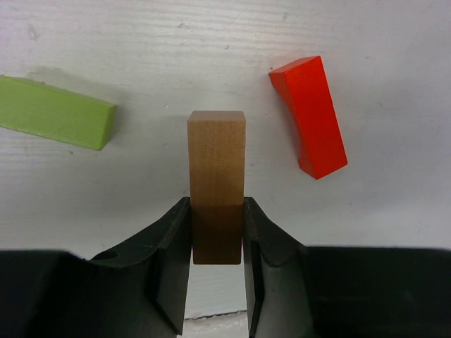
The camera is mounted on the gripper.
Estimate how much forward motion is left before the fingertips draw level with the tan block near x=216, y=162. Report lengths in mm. 7
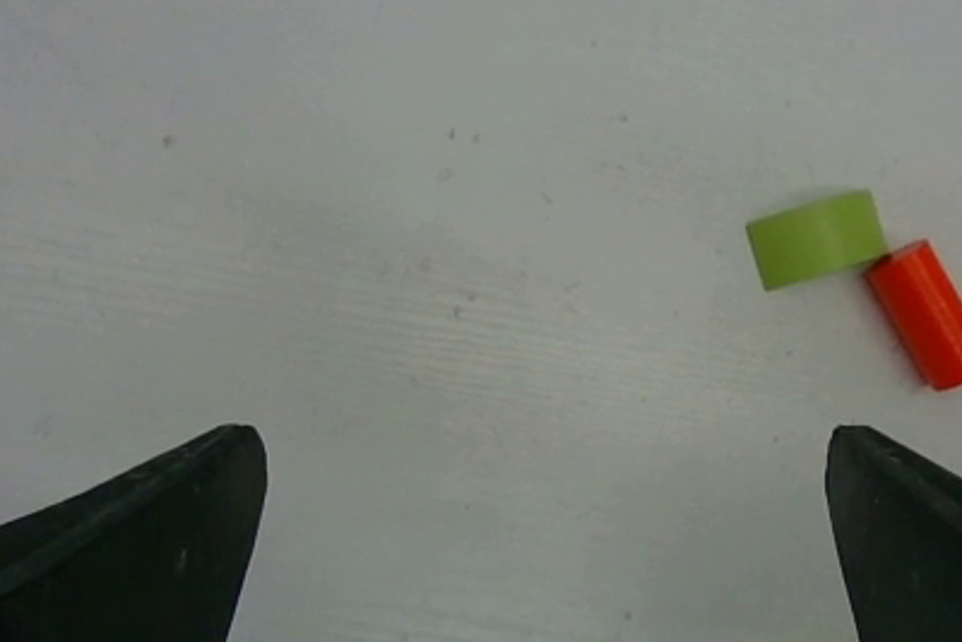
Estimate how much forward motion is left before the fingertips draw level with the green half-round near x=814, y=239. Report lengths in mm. 161
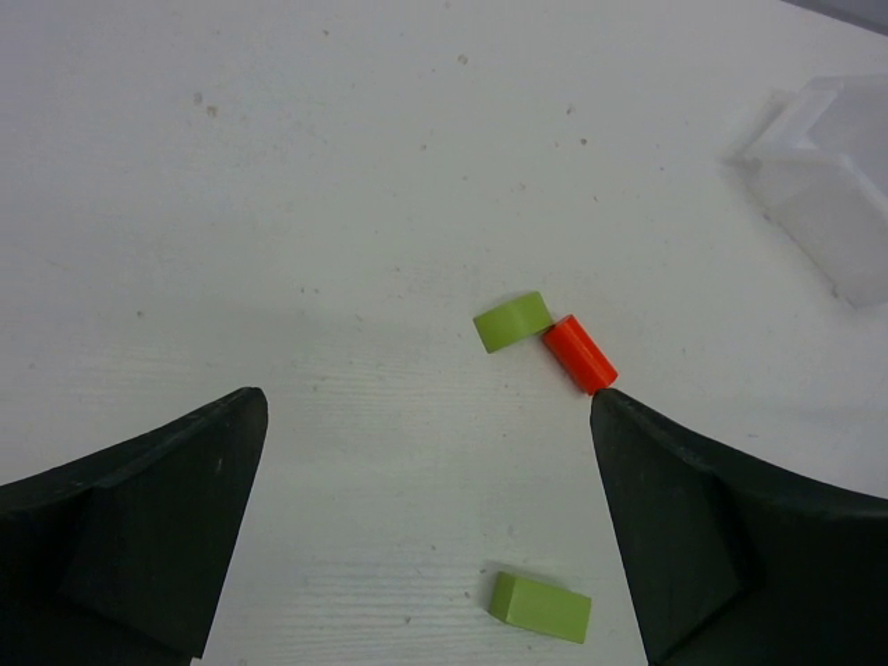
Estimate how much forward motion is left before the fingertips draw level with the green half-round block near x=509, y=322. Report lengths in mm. 154
